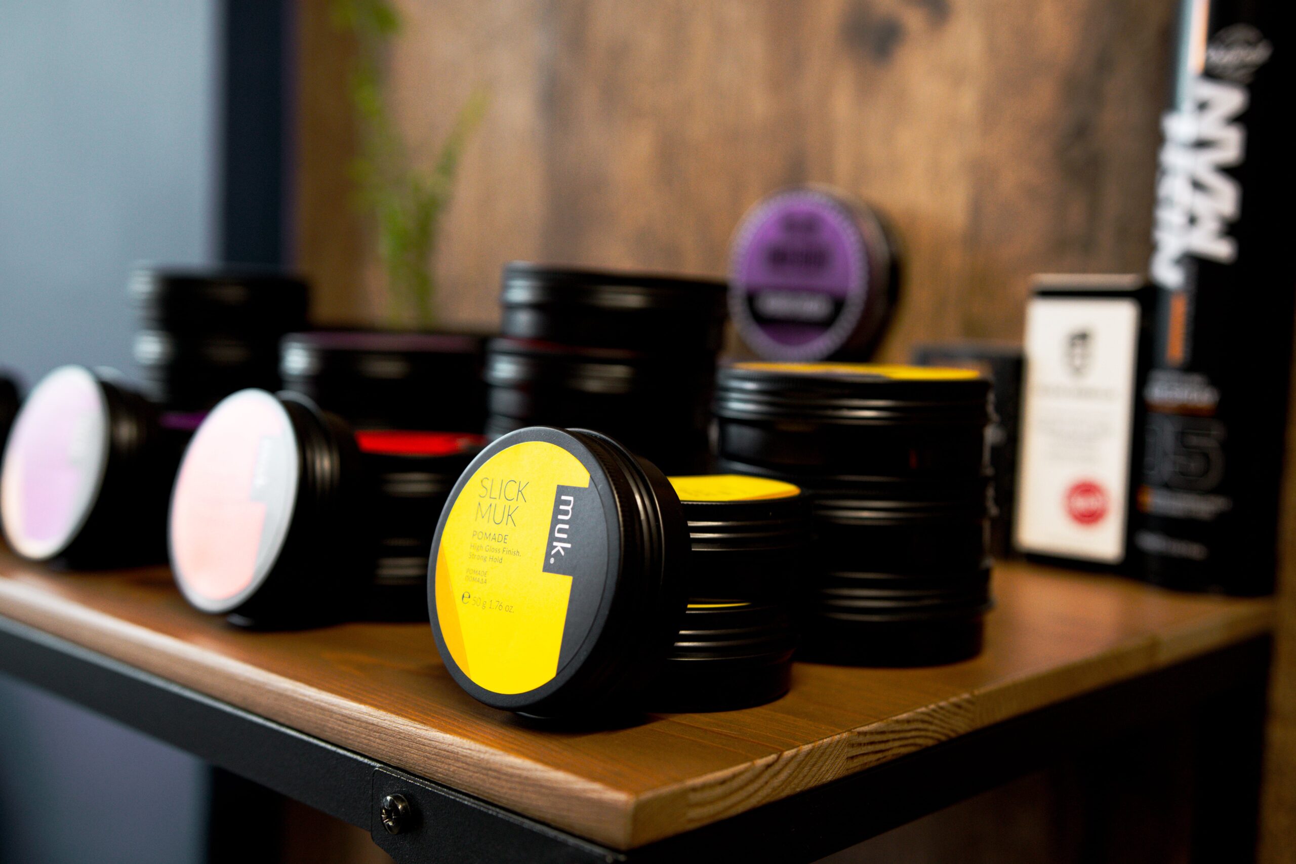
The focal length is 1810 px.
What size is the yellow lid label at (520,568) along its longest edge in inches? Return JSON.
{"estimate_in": 2.7}
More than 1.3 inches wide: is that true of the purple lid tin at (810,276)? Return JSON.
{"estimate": true}
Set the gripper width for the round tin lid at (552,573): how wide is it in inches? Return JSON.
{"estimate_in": 3.0}
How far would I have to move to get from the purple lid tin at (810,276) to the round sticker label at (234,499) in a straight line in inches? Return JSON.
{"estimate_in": 12.5}
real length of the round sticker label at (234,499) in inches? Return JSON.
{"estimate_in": 2.9}
